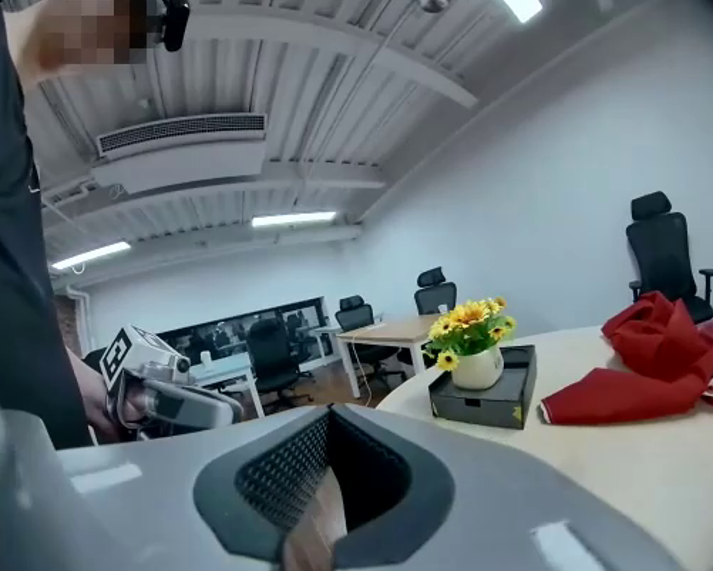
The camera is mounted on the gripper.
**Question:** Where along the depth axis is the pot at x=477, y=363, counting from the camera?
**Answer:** 0.38 metres

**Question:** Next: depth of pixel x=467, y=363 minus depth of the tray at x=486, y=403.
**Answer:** 0.06 metres

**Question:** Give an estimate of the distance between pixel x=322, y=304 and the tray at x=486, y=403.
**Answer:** 4.15 metres

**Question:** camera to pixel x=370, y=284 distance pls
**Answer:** 4.33 metres

